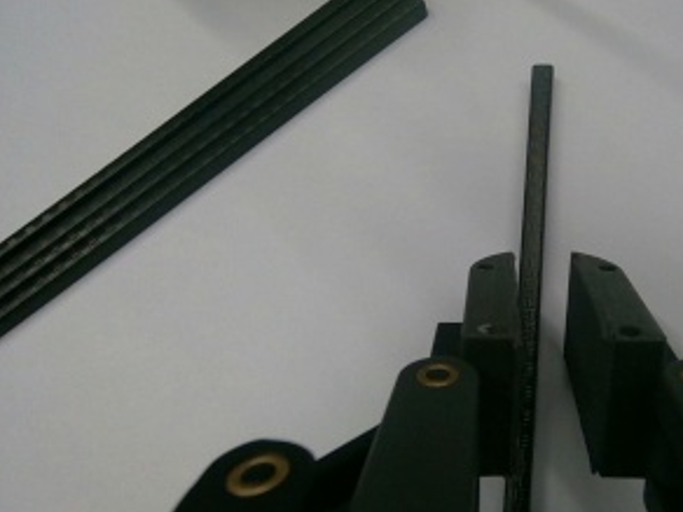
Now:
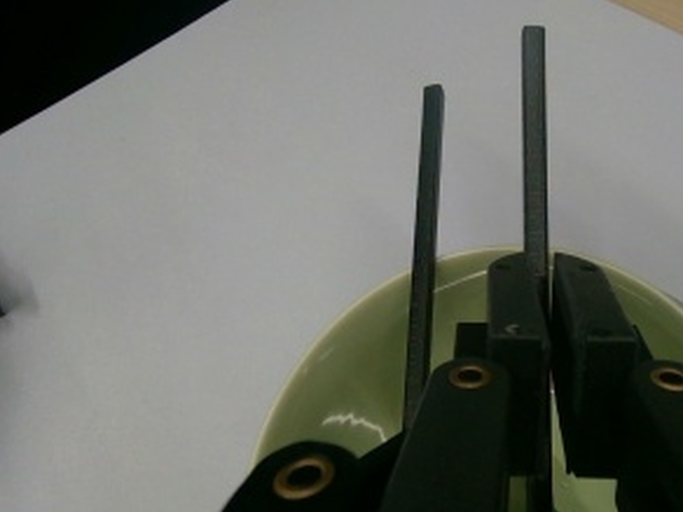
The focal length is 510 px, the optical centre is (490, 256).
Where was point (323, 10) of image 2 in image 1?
out of view
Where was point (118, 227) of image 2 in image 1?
out of view
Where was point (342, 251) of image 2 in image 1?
out of view
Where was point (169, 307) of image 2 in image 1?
out of view
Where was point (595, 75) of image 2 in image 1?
out of view
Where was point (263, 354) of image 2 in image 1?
out of view
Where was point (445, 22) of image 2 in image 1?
out of view
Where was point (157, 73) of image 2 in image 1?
out of view
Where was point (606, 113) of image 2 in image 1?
out of view
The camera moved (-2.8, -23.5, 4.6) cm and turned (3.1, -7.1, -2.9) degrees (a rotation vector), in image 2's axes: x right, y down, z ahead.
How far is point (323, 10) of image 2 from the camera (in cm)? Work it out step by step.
Same point in image 1: out of view, so can't triangulate
Depth by eye: about 33.8 cm
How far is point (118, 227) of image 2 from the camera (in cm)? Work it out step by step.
Same point in image 1: out of view, so can't triangulate
Depth by eye: about 26.9 cm
